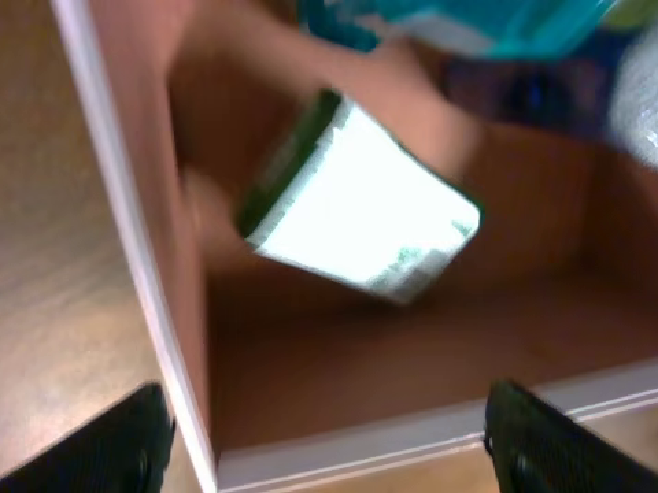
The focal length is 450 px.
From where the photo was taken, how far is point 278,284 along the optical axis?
0.683 feet

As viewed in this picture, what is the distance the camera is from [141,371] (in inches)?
8.44

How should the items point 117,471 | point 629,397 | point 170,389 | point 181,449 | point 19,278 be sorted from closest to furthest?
point 117,471 < point 170,389 < point 629,397 < point 19,278 < point 181,449

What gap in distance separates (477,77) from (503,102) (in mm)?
17

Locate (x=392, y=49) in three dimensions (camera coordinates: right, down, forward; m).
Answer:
(0.025, -0.078, 0.177)

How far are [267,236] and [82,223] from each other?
8.3cm

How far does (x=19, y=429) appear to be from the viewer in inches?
8.44

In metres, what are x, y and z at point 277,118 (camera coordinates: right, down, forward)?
(-0.021, -0.052, 0.179)

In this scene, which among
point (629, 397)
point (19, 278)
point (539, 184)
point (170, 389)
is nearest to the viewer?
point (170, 389)

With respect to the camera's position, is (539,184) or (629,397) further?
(539,184)

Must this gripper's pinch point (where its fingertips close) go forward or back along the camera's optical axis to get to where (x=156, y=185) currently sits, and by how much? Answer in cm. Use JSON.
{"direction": "forward", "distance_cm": 2.8}

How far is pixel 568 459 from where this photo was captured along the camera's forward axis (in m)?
0.066

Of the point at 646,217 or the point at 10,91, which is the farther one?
the point at 646,217

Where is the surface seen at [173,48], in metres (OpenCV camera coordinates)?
(-0.057, -0.072, 0.162)

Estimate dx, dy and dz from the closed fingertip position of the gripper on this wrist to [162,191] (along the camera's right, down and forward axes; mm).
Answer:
(-48, -50, 34)

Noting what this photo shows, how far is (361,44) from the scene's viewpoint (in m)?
0.167

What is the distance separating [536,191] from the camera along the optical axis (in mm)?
213

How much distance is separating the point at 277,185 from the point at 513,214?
0.122m

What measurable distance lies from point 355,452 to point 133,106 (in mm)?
116

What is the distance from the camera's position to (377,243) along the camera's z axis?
172 mm

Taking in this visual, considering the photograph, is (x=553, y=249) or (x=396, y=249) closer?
(x=396, y=249)

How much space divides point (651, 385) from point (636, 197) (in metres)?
0.090

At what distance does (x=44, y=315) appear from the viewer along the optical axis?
195 millimetres

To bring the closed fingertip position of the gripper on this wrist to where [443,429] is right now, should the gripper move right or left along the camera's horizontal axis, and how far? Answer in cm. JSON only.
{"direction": "right", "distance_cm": 3.6}

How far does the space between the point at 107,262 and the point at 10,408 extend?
91mm

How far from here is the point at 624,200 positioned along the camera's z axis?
204 millimetres

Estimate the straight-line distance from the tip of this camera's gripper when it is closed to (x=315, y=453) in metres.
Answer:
0.054
